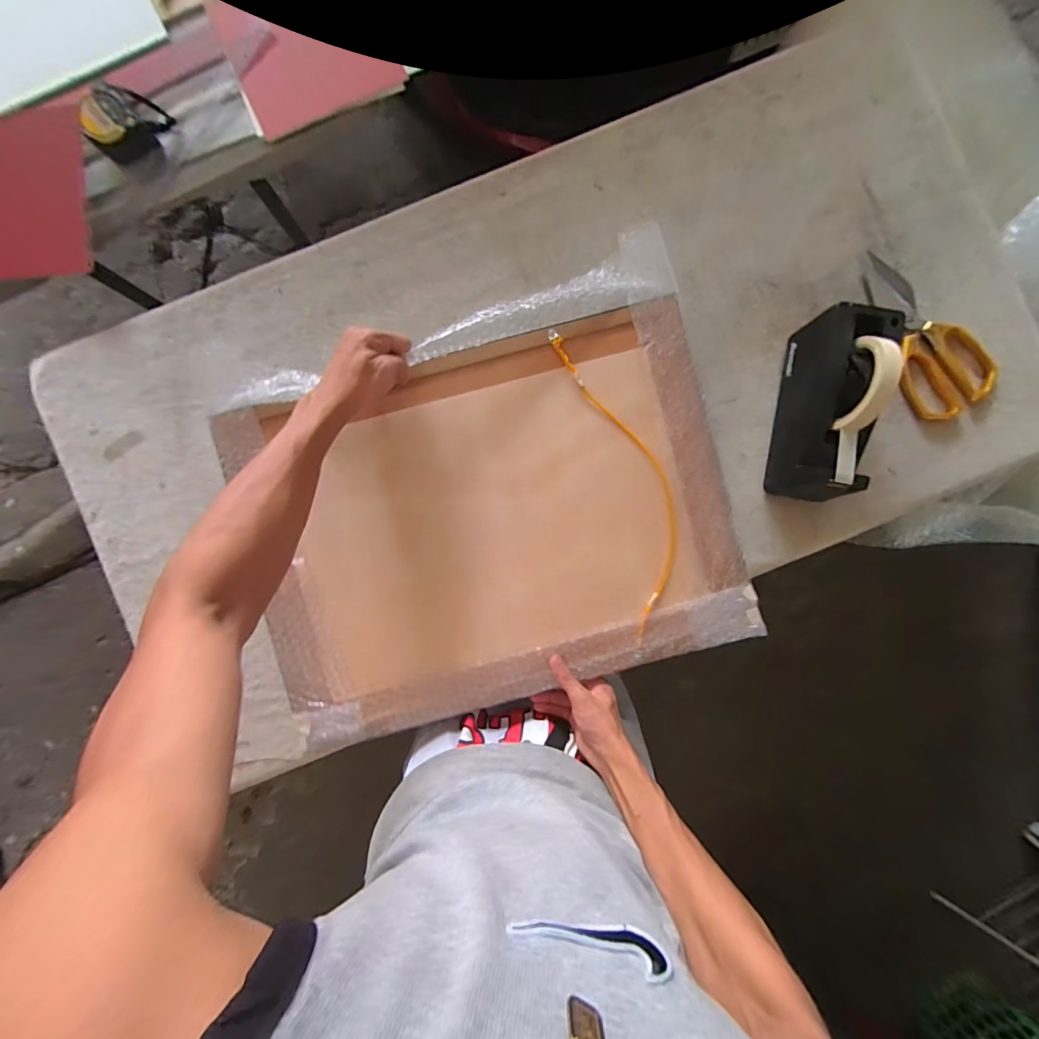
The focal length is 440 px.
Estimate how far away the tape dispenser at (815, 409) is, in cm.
48.6
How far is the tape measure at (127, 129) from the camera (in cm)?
54.9
